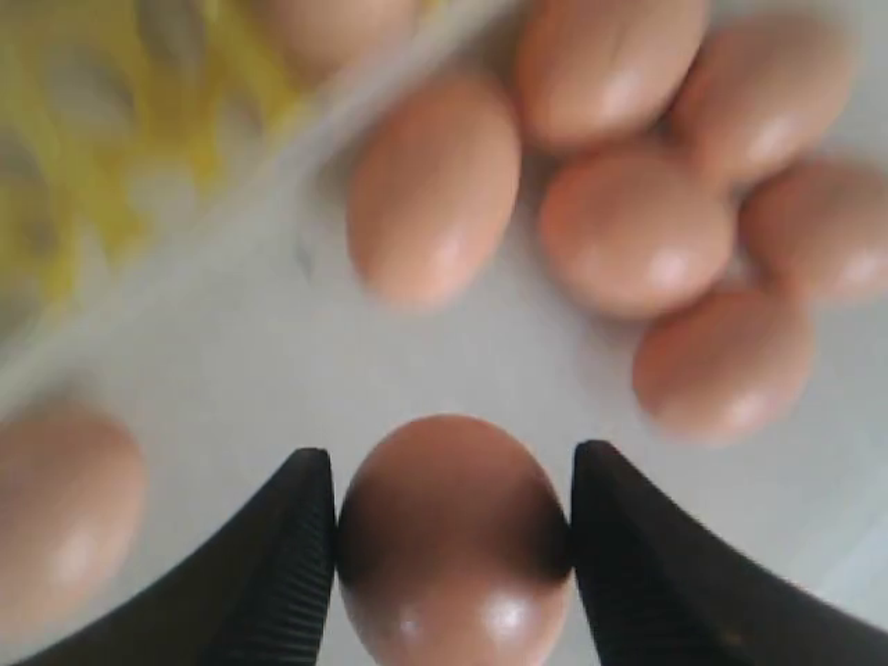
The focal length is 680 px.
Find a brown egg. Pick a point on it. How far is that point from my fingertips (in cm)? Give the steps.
Where the fingertips would meet: pixel (451, 498), depth ~ 12.0 cm
Brown egg: pixel (454, 565), depth ~ 10.8 cm
Forward = object depth - fingertip depth = 10.8 - 12.0 = -1.2 cm
Right of the fingertips ~ 0.0 cm
Down from the fingertips ~ 0.7 cm
Straight-line distance = sqrt(forward**2 + right**2 + down**2) = sqrt((-1.2)**2 + 0.0**2 + 0.7**2) = 1.4 cm
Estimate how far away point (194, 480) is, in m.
0.206
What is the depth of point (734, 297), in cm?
20.1
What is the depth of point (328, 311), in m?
0.209
